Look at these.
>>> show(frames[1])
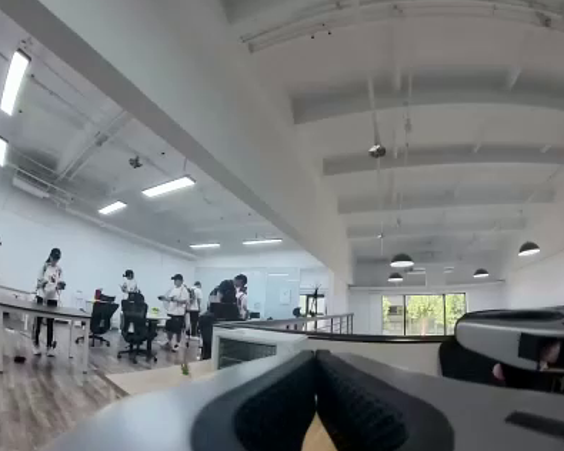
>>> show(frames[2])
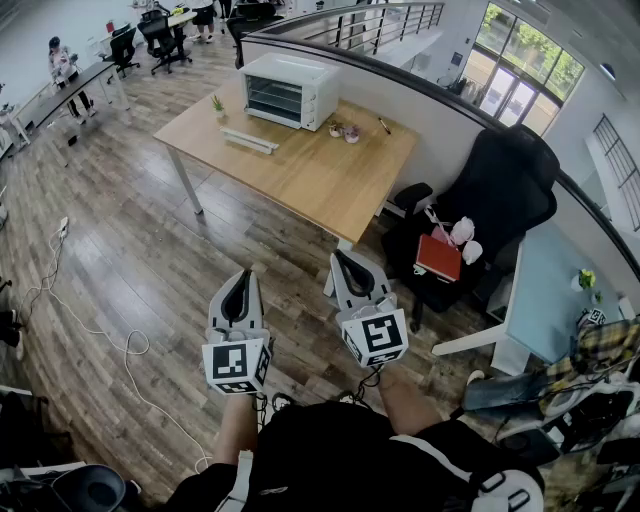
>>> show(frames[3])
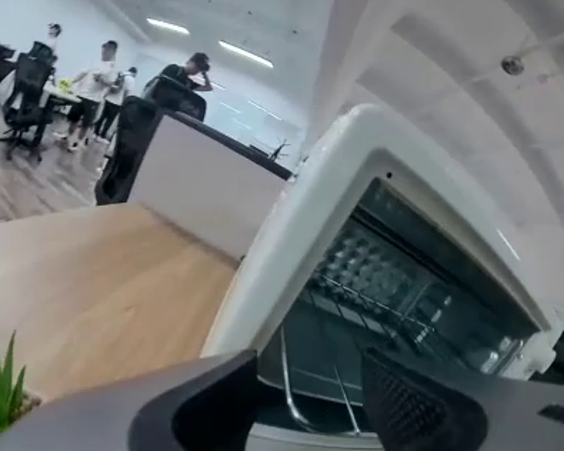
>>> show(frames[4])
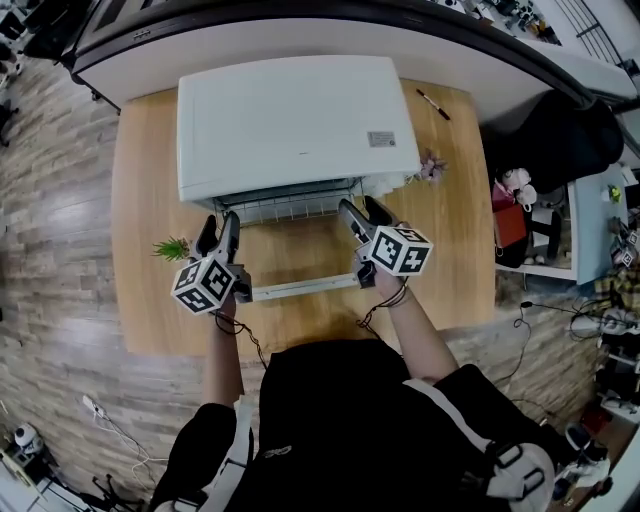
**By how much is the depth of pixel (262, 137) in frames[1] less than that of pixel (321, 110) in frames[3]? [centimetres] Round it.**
71 centimetres

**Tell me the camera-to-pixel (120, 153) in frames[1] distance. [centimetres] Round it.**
about 335 centimetres

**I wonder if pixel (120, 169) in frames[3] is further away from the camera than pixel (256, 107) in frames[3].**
no

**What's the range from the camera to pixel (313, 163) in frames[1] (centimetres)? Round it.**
about 354 centimetres

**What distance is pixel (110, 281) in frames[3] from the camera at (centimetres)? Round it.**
about 25 centimetres

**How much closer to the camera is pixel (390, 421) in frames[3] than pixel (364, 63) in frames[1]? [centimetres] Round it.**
189 centimetres

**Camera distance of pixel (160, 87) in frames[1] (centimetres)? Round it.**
about 108 centimetres

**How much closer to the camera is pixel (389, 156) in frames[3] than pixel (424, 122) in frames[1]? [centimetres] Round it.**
239 centimetres

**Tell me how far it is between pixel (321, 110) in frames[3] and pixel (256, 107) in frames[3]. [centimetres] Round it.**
about 220 centimetres

